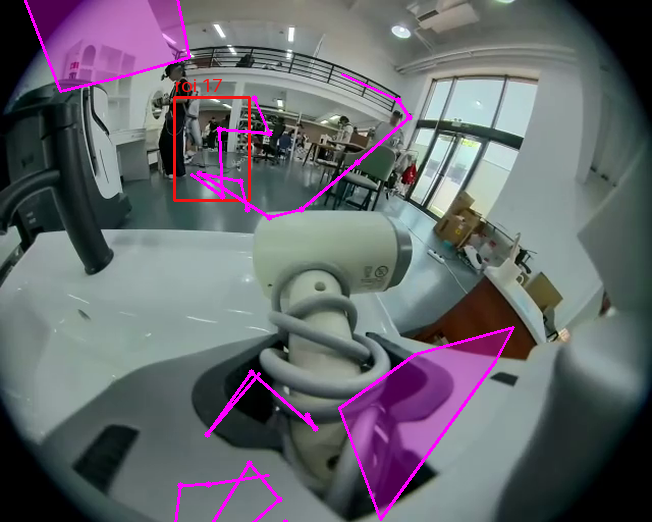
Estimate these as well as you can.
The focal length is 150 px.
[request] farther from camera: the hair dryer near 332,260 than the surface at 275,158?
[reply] no
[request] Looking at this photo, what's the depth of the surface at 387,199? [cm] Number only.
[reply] 336
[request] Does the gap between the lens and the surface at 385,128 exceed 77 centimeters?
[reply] yes
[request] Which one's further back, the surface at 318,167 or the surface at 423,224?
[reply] surface at 318,167
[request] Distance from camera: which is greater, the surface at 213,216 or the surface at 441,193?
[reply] surface at 441,193
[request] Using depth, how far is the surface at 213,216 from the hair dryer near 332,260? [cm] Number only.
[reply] 137
